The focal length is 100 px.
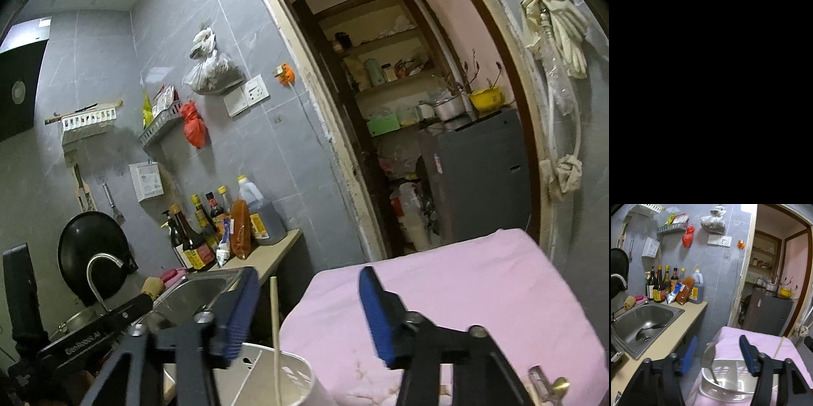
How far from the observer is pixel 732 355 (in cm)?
31.0

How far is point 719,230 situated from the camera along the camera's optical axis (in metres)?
0.537

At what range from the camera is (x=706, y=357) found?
0.415 feet

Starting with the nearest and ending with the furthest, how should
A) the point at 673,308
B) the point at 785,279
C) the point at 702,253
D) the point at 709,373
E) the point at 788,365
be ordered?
the point at 788,365 < the point at 709,373 < the point at 673,308 < the point at 702,253 < the point at 785,279

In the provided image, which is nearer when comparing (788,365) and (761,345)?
(788,365)

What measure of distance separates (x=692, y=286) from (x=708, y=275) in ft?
0.516

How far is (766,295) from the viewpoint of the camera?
3.308 ft

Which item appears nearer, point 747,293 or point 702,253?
point 702,253

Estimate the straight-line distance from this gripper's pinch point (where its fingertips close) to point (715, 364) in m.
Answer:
0.079

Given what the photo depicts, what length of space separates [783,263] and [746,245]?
141.9 centimetres

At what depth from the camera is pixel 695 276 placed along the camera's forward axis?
66.6 cm

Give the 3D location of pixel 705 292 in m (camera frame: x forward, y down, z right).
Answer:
(0.767, -0.103, -0.051)

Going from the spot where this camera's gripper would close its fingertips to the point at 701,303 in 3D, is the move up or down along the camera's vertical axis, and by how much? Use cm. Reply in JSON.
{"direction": "up", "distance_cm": 5.9}

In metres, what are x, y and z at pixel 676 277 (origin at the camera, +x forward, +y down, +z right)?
(0.726, -0.226, -0.295)

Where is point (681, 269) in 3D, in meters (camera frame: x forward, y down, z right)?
(0.706, -0.283, -0.248)

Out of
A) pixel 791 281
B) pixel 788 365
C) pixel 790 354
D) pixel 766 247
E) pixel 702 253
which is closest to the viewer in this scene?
pixel 788 365

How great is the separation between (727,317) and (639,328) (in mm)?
712

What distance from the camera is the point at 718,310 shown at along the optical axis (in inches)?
31.55

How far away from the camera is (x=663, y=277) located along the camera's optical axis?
752 millimetres

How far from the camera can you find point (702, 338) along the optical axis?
3.062ft

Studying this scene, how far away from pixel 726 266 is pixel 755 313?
2.868ft

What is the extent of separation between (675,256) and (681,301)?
0.415 metres

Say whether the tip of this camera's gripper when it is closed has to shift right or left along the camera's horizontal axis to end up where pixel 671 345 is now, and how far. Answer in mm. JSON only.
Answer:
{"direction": "left", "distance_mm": 165}

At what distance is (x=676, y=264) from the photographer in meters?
0.732

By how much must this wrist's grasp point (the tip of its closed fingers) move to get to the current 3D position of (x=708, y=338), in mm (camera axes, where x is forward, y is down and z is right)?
(792, 290, -47)

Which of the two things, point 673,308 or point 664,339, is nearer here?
point 664,339

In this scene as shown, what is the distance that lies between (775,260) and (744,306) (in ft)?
4.046
